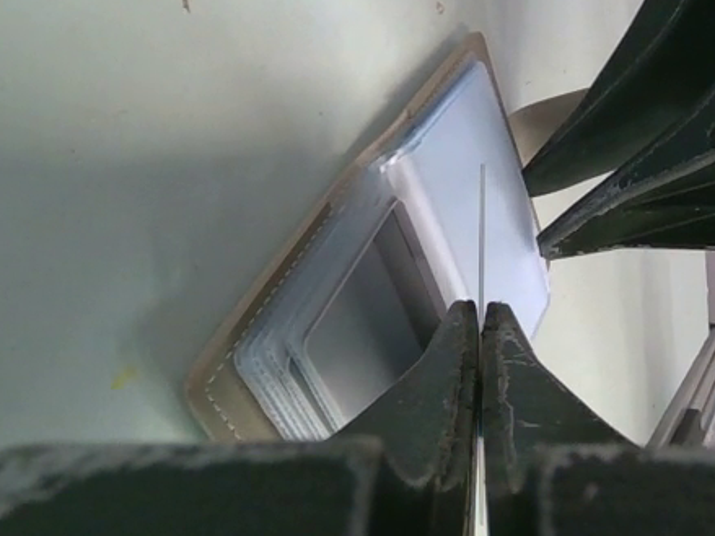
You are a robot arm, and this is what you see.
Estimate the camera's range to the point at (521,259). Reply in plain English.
Around 245 mm.
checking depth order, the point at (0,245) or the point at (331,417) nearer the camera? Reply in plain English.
The point at (0,245) is in front.
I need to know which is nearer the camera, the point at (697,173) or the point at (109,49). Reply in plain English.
The point at (109,49) is the nearer one.
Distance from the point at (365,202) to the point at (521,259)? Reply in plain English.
Straight line: 90 mm.
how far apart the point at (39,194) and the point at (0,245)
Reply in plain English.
About 10 mm, straight-line.
